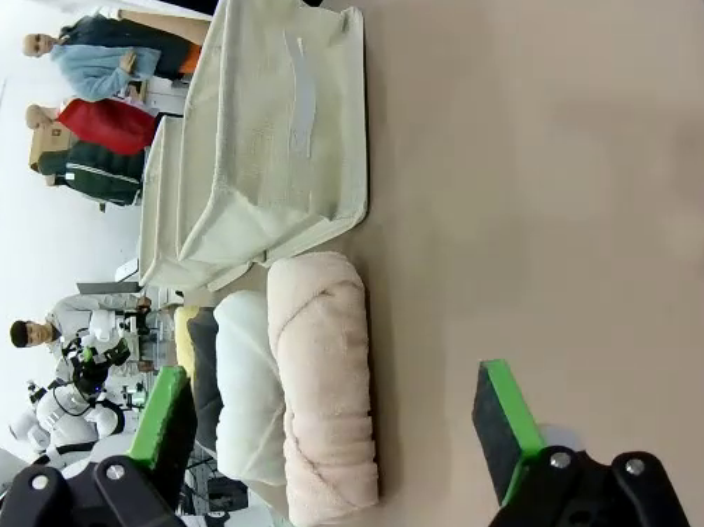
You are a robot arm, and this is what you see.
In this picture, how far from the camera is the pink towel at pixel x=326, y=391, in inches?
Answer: 14.7in.
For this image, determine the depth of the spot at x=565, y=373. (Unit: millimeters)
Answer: Estimated at 242mm.
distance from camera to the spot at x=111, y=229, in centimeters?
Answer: I'd say 438.2cm.
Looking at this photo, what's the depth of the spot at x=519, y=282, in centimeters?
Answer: The camera is 27.5cm from the spot at x=519, y=282.
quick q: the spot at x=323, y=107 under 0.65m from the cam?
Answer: Yes
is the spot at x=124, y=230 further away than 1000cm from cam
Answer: No
